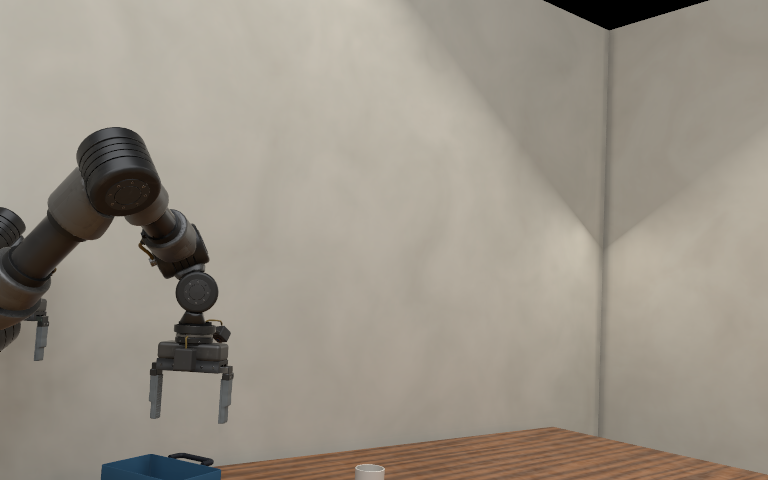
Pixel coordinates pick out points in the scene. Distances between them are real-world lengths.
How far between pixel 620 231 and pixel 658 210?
0.195 meters

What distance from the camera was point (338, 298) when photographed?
2241 millimetres

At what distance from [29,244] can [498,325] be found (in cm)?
194.1

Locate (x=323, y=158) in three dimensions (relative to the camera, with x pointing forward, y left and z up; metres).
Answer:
(2.221, 0.191, 0.257)

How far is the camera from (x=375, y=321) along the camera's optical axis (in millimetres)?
2329

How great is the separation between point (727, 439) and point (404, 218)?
1.476 metres

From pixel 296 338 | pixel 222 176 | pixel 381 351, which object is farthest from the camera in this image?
pixel 381 351

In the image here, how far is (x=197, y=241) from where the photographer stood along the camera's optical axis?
1.193m

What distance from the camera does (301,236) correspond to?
2163mm

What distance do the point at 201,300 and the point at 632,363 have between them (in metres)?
2.269

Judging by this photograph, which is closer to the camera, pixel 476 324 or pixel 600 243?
pixel 476 324

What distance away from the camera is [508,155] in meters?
2.756

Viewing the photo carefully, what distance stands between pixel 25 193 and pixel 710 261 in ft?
7.812

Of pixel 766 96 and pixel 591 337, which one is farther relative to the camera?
pixel 591 337

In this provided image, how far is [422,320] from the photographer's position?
8.059 ft

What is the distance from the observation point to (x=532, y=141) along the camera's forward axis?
2.847 m

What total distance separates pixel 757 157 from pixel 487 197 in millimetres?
1014

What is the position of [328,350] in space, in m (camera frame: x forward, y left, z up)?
(2.212, 0.174, -0.347)

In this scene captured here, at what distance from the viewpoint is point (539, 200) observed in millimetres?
2864

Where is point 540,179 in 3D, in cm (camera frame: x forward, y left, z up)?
(287.1, -63.9, 24.7)

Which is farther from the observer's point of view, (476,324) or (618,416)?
(618,416)

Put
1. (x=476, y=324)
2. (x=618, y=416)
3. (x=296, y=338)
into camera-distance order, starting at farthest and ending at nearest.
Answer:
(x=618, y=416) > (x=476, y=324) > (x=296, y=338)

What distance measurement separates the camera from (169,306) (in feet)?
6.234
